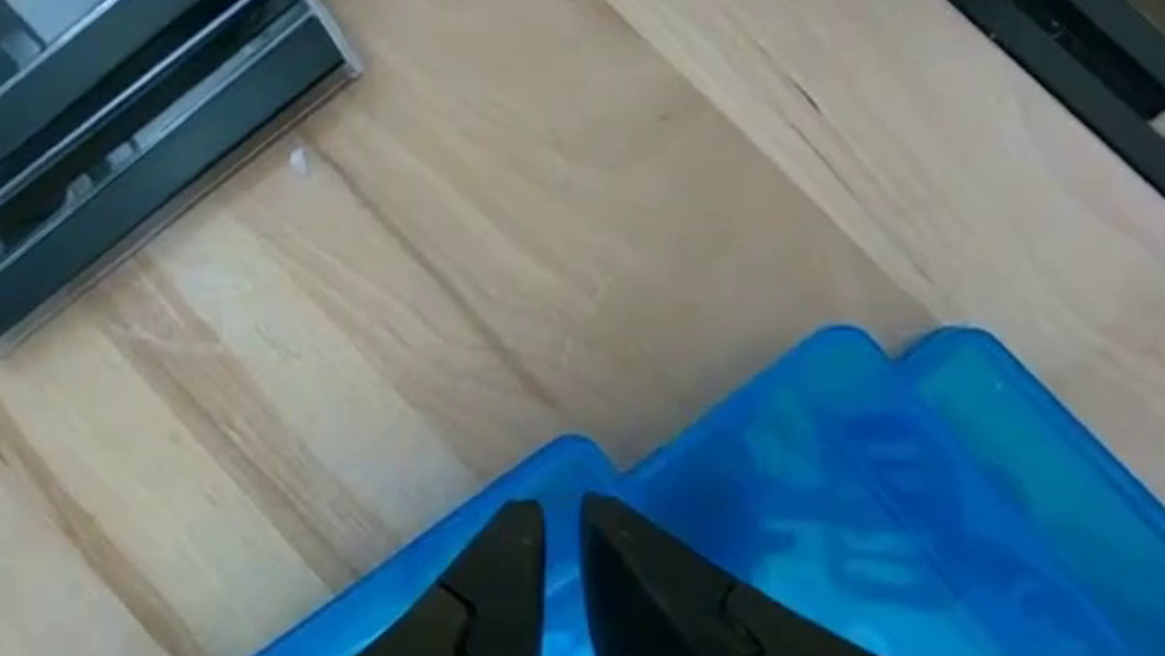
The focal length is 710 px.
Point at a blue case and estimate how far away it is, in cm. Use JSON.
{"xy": [1107, 525], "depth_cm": 12.6}
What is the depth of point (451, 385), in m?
0.16
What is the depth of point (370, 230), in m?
0.16
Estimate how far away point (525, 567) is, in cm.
7.9
